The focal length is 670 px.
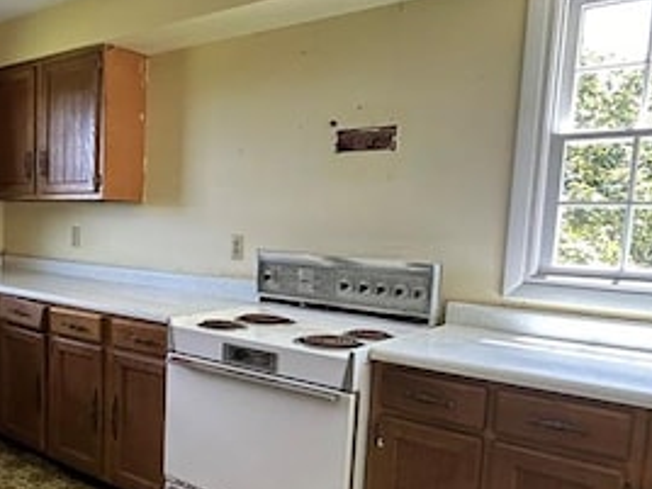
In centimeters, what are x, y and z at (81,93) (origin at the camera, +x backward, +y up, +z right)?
(-340, 79, -130)

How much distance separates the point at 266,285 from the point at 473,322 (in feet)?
2.98

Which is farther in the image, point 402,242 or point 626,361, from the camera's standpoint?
point 402,242

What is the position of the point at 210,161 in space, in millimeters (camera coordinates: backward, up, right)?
(-3340, 406, -599)

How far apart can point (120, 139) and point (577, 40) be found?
6.76ft

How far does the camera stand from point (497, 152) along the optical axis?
8.74 feet

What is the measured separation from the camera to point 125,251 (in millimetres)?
3629

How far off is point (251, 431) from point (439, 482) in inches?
24.3

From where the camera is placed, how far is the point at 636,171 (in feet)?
8.36

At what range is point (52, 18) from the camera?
3.54 m

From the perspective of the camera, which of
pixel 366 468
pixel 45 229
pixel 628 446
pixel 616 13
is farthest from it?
pixel 45 229

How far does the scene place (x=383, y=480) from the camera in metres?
2.18

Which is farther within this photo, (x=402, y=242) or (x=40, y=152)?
(x=40, y=152)

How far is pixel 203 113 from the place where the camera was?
337cm

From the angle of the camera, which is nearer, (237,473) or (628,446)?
(628,446)

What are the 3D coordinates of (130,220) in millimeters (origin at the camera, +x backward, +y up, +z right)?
(-3615, 136, -1106)

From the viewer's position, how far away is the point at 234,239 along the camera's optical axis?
3.26 metres

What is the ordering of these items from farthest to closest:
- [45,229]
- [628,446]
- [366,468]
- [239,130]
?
[45,229], [239,130], [366,468], [628,446]

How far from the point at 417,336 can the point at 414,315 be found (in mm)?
285

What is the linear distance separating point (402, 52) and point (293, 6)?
0.47m

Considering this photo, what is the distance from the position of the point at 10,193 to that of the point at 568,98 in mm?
2904

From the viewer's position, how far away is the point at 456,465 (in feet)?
6.81

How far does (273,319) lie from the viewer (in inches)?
105
